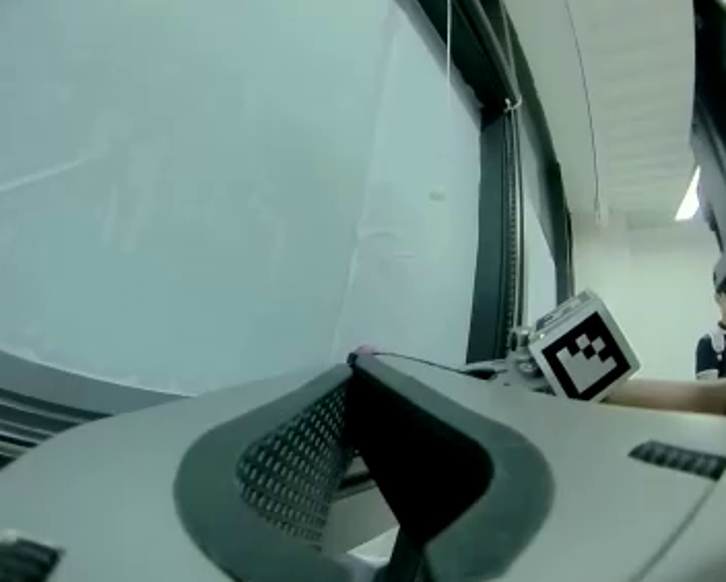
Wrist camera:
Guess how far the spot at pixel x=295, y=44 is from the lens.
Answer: Approx. 0.250 m.
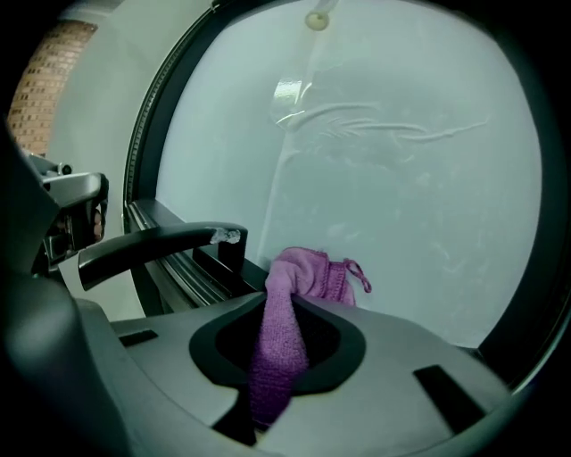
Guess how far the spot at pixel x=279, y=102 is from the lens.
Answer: Approx. 0.129 m.
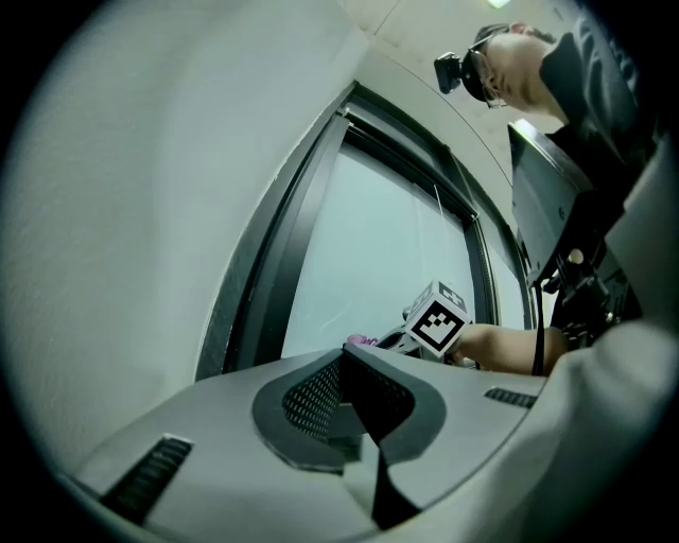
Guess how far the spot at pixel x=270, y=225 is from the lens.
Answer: Approx. 0.223 m.
